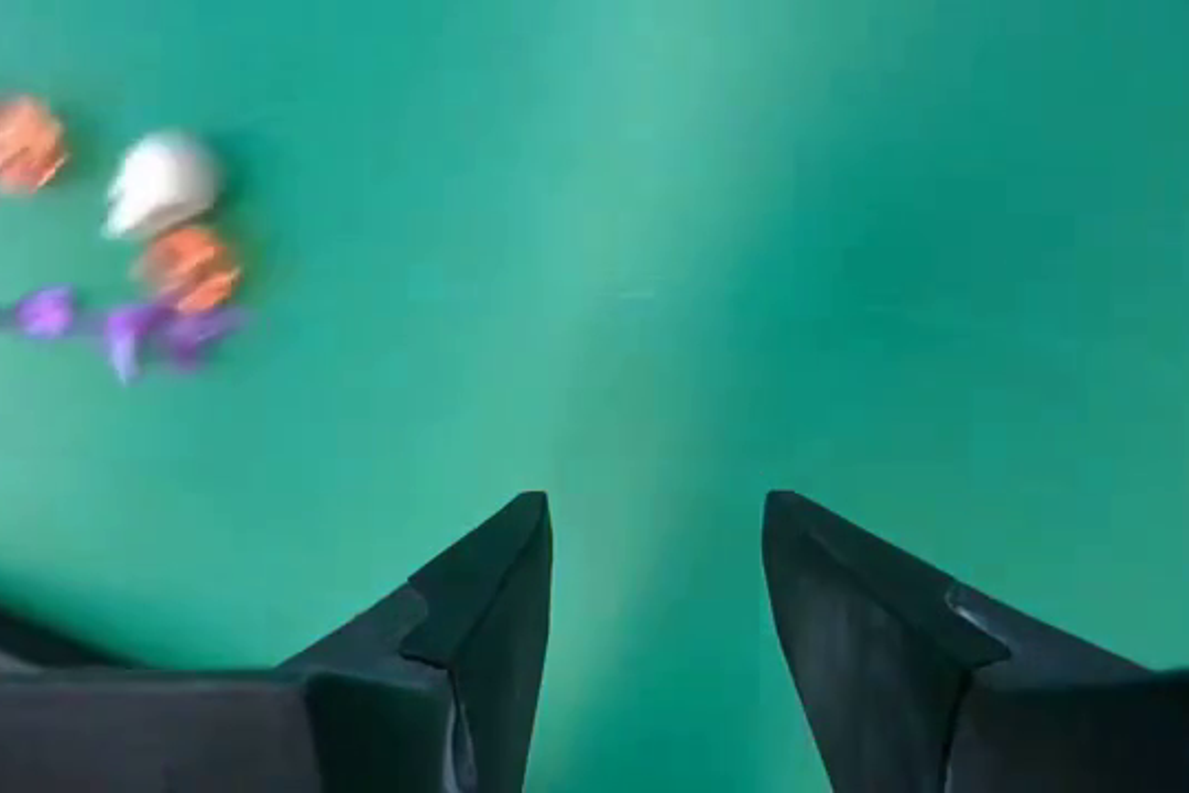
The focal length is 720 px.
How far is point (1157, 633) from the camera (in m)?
0.160
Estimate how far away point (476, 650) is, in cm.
6.6
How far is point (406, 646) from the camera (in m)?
0.062
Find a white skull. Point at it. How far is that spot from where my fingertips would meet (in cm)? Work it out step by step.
Where the fingertips would meet: at (657, 528), depth ≈ 11.0 cm
White skull: at (166, 186), depth ≈ 16.5 cm
Ahead = object depth - fingertip depth = 16.5 - 11.0 = 5.5 cm
Right of the fingertips ≈ -10.9 cm
Down from the fingertips ≈ -7.0 cm
Straight-line distance = √(ahead² + right² + down²) = √(5.5² + (-10.9)² + (-7.0)²) = 14.1 cm
